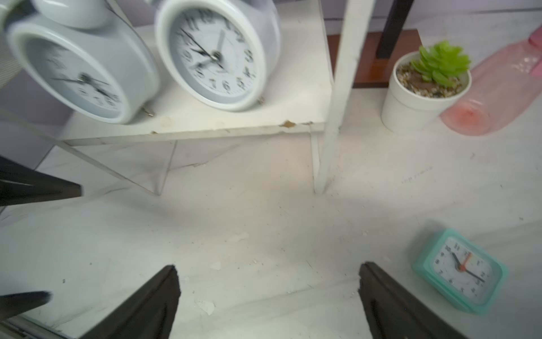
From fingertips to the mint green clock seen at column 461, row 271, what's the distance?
253 mm.
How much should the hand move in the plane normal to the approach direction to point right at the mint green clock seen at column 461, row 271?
Right: 216 mm; down: 105 mm.
